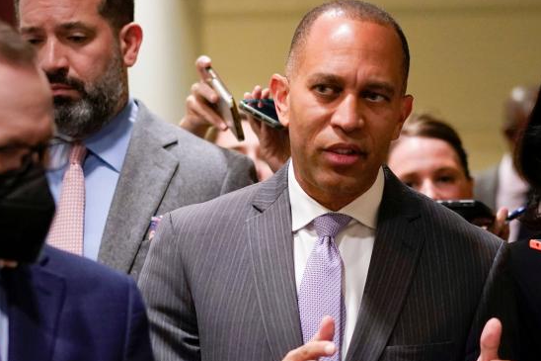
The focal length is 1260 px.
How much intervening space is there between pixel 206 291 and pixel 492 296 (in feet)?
1.73

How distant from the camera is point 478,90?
7.88 meters

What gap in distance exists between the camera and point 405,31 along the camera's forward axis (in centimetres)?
783

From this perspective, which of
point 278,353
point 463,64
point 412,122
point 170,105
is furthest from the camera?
point 463,64

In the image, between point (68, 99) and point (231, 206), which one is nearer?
point (231, 206)

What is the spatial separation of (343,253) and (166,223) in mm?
351

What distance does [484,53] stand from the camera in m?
7.87

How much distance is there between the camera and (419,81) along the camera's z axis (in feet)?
26.0

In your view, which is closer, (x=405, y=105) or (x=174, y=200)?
(x=405, y=105)

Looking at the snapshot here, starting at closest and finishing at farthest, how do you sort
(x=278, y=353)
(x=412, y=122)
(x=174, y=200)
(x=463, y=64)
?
(x=278, y=353) < (x=174, y=200) < (x=412, y=122) < (x=463, y=64)

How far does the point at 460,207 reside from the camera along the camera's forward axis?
3.03 meters

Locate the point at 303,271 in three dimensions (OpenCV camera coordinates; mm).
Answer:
(61, 167, 2311)

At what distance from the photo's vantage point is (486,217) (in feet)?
10.1

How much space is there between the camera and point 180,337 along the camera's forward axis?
231 centimetres

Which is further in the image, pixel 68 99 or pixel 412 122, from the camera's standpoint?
pixel 412 122

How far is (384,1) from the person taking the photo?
25.9 feet

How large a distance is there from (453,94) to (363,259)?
5.72 m

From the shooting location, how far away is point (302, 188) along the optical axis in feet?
7.80

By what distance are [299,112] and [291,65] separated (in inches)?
5.4

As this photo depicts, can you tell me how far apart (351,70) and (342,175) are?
0.19 m

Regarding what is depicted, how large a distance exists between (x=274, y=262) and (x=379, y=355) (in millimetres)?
259

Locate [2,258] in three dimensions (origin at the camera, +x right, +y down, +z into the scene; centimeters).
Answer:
(-36, 11, 171)

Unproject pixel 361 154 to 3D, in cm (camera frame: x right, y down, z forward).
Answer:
(17, -5, 230)
